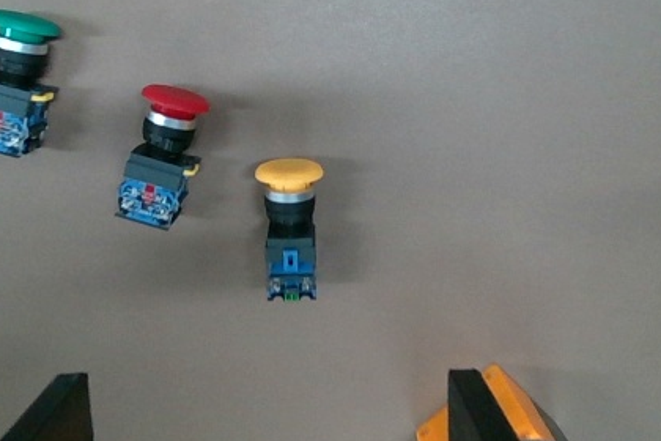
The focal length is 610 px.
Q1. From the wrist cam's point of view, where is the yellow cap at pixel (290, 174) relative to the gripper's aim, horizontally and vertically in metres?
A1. Translate 0.002 metres right and 0.031 metres up.

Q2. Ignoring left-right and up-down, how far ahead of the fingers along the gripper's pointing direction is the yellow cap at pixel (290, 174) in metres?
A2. Close to 0.183 metres.

